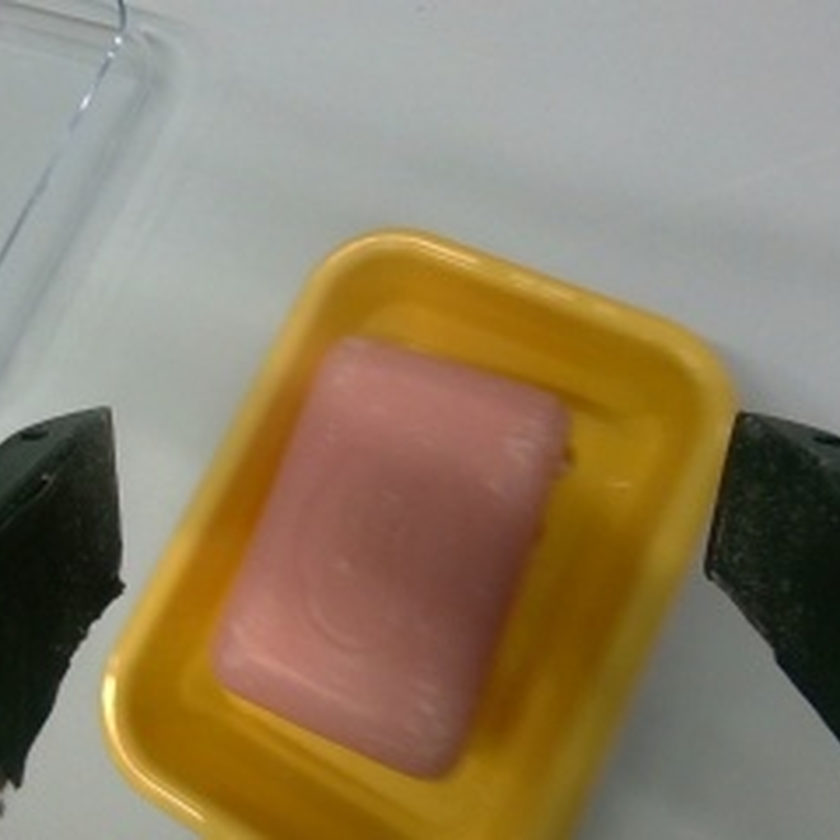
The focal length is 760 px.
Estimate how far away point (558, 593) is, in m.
0.164
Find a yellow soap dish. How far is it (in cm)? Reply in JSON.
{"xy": [243, 775], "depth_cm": 15.9}
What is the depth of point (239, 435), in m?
0.164
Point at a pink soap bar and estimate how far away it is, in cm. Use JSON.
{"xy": [393, 540], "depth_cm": 14.5}
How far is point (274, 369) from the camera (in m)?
0.166
